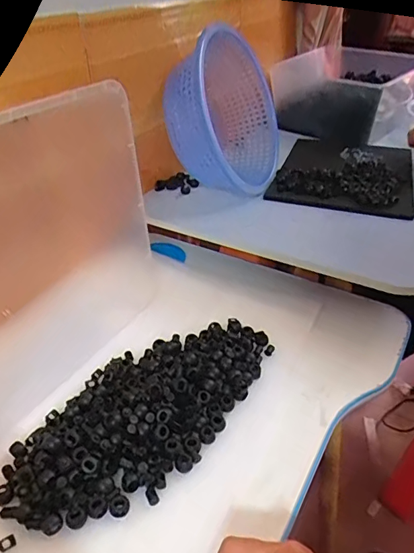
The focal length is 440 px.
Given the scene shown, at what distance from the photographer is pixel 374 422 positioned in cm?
117.9

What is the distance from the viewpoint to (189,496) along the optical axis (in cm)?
40.6

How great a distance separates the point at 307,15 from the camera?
115.4 centimetres

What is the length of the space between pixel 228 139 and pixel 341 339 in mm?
500

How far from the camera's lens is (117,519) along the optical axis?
0.387 m

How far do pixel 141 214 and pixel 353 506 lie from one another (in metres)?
1.095

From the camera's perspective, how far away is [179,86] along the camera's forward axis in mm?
692

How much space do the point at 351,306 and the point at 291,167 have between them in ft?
1.185

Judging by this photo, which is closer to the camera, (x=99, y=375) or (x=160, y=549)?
(x=160, y=549)

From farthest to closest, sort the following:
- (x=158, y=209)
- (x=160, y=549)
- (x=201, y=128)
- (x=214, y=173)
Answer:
1. (x=158, y=209)
2. (x=214, y=173)
3. (x=201, y=128)
4. (x=160, y=549)

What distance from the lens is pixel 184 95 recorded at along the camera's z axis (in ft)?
2.235

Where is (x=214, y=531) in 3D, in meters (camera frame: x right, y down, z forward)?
(0.007, 0.225, 0.386)

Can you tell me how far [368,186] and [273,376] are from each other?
1.455ft

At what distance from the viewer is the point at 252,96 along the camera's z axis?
89.4cm

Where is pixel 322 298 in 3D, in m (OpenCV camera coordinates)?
(0.172, 0.033, 0.656)

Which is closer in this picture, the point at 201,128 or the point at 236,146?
the point at 201,128

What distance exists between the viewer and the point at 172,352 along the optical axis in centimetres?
53.3

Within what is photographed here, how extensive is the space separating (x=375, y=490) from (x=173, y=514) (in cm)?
102.1

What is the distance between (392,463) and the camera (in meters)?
1.182

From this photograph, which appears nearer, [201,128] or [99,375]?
[99,375]

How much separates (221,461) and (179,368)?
0.356ft

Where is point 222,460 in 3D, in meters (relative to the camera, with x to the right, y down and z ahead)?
(0.015, 0.181, 0.432)

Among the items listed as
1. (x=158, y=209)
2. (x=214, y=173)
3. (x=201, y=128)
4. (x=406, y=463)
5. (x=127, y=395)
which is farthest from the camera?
(x=406, y=463)
